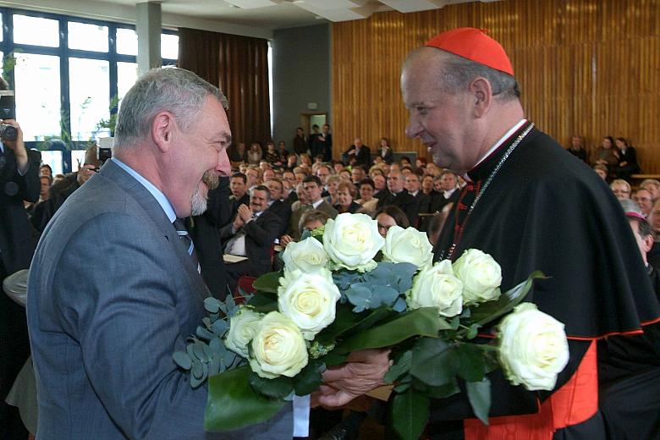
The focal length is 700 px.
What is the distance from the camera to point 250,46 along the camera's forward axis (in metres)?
23.6

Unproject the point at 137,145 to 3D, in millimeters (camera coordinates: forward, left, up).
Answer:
(1677, 464, 178)

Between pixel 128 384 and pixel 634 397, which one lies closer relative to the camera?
pixel 128 384

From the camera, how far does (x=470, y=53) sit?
86.0 inches

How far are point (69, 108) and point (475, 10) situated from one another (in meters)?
11.3

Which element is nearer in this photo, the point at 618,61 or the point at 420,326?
the point at 420,326

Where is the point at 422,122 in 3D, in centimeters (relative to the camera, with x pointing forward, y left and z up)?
(222, -30, 31)

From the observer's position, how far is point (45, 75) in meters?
18.5

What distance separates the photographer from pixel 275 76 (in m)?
24.4

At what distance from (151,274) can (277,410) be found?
1.24ft

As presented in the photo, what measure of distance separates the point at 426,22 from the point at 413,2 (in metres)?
2.90

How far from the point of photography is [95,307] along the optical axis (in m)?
1.35

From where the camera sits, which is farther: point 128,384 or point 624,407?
point 624,407

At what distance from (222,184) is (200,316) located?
4167 millimetres

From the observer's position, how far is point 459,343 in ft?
4.31

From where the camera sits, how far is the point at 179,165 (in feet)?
5.53

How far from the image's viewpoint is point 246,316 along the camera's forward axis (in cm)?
137

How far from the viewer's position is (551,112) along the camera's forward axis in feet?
58.4

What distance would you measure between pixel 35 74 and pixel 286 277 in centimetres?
1900

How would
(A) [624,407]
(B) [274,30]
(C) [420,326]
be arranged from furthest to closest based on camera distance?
(B) [274,30] → (A) [624,407] → (C) [420,326]

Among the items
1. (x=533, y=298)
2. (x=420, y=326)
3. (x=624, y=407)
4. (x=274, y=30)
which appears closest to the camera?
(x=420, y=326)

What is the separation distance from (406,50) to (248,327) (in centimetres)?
1936

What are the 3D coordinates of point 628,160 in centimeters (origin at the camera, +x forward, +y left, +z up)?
(1578, -676, 135)
